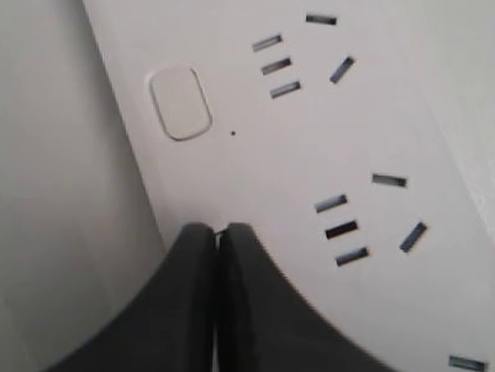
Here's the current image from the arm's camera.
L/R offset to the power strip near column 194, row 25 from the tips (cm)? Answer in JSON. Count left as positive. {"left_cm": 0.5}
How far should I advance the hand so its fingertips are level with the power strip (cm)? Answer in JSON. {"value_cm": 6.4}
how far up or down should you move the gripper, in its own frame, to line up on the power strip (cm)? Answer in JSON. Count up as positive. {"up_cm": 4.2}
